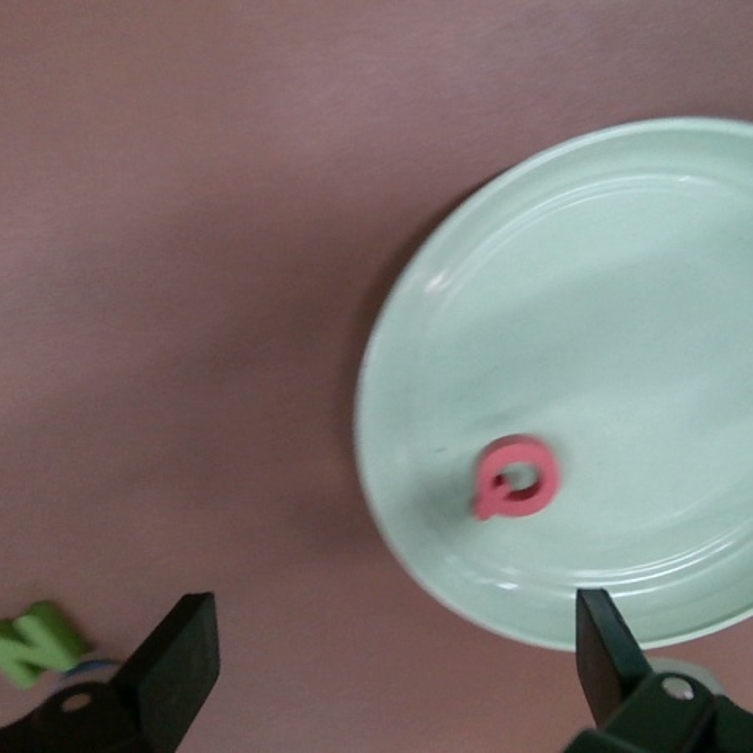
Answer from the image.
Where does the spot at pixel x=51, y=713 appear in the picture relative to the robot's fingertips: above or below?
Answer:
below
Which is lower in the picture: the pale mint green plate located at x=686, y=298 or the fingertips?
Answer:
the fingertips
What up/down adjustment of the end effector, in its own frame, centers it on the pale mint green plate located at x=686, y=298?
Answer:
up: 3.2 in
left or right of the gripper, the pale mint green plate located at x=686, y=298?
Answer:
right
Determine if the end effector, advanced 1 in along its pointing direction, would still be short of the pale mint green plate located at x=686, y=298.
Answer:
yes
